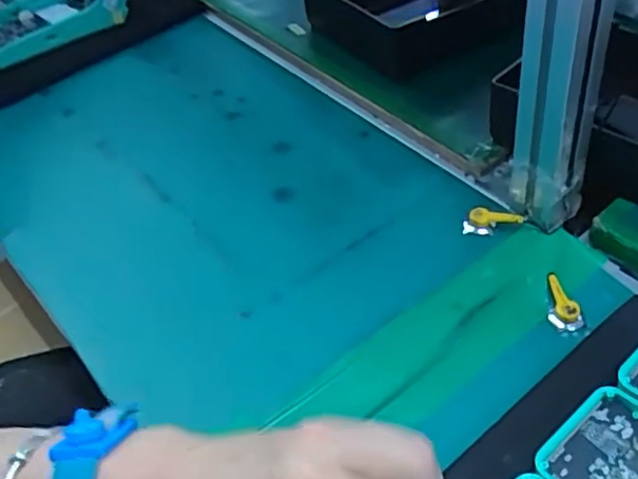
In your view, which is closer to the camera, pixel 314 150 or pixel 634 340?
pixel 634 340

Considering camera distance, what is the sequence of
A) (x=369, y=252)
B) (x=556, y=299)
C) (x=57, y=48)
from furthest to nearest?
(x=57, y=48)
(x=369, y=252)
(x=556, y=299)

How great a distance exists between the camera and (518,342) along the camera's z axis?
1.400 feet

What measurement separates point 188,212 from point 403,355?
0.740 ft

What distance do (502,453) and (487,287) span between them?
12.4cm

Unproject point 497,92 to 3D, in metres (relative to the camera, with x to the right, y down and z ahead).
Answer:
(0.145, -0.119, 0.518)

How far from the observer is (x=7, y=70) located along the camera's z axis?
0.73 meters

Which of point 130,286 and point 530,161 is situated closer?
point 530,161

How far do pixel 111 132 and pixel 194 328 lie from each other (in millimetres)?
250

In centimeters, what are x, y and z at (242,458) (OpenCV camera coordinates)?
(-3.1, 9.7, 30.8)

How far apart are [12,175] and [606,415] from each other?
50.9 cm

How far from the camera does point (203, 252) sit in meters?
0.53

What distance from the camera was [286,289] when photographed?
48.9cm

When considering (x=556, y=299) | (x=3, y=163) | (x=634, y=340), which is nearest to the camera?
(x=634, y=340)

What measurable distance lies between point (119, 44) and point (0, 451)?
1.679 feet

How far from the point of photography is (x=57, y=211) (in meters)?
0.58

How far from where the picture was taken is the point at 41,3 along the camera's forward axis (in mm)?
797

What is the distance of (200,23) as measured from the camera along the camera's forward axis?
775 mm

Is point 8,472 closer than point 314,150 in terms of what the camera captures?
Yes

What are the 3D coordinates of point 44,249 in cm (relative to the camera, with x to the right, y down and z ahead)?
(-19.9, 0.7, 56.0)

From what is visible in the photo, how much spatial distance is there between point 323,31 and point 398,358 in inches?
16.69

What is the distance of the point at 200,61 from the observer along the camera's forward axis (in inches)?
27.71

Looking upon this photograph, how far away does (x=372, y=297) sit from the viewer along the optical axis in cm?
47.1
